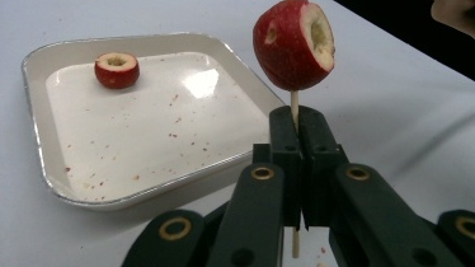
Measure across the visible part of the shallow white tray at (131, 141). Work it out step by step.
Real size ≈ 15.1 cm
Edge pixels: (36, 136), (270, 90)
Size in pixels = √((270 - 36)² + (136 - 90)²) = 238 px
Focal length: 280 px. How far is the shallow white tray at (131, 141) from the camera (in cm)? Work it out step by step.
Distance = focal length · real size / size in pixels = 280 · 15.1 / 238 = 17.8 cm
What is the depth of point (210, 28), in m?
0.321
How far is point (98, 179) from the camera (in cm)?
14.9
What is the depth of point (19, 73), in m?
0.198
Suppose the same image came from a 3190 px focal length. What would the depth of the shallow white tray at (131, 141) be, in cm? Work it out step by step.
Distance = focal length · real size / size in pixels = 3190 · 15.1 / 238 = 202.4 cm
